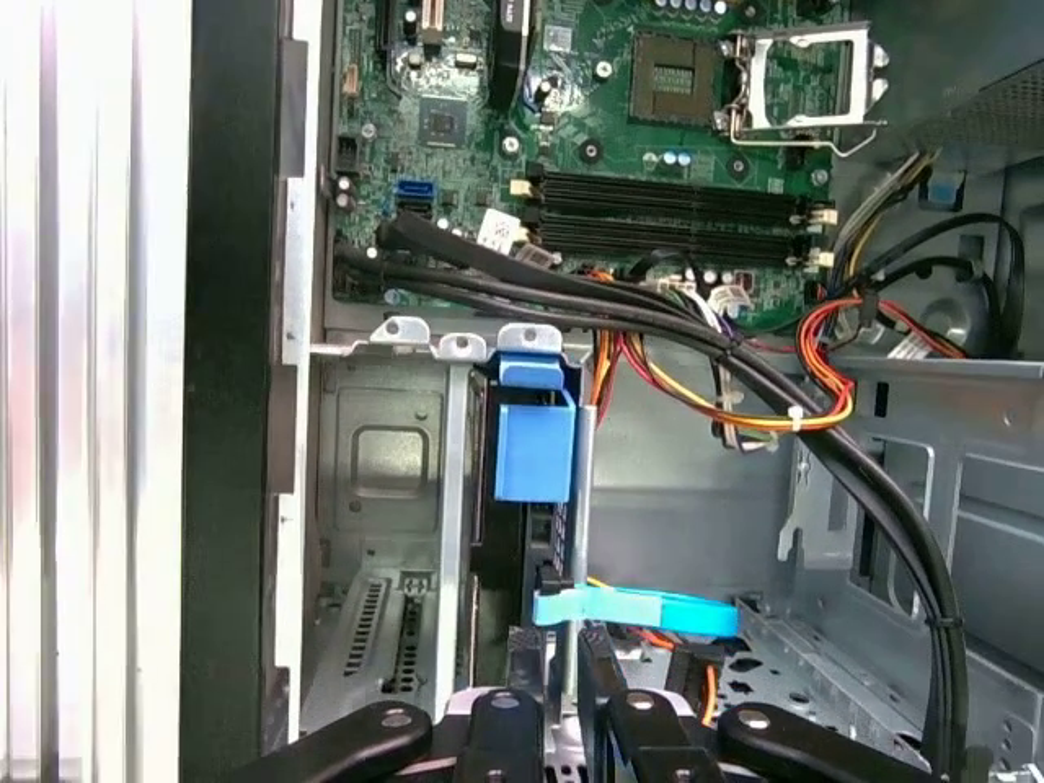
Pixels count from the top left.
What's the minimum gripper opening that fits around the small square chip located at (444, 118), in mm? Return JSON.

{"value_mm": 21}

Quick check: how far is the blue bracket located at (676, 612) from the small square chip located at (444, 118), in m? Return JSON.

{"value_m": 0.241}

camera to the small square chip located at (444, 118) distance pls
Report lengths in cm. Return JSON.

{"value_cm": 30.1}

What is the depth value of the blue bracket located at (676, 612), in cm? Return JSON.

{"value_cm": 17.4}

